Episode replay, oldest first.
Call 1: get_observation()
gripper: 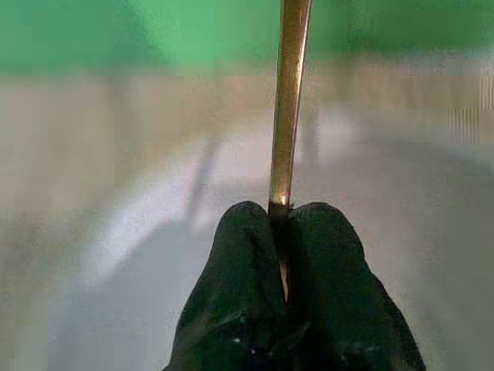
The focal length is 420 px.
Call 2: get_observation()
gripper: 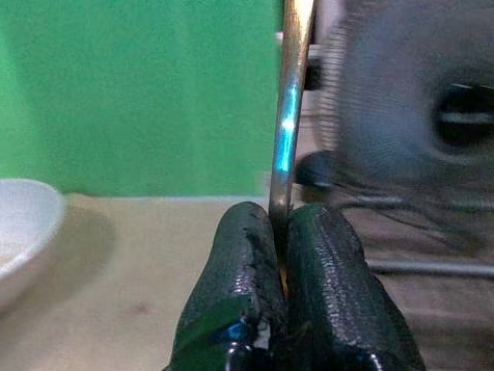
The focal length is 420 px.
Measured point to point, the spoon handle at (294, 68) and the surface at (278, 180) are 0.025m apart.
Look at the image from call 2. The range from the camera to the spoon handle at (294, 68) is 0.091m.
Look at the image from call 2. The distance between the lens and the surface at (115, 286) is 0.334m.
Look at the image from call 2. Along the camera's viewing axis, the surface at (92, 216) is 0.435m out.
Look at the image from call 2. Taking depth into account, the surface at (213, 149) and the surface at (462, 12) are 0.426m apart.
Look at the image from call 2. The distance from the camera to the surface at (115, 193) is 0.471m.
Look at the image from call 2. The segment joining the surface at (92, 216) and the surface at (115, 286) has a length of 0.124m.
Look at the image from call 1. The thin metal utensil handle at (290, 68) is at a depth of 0.080m.
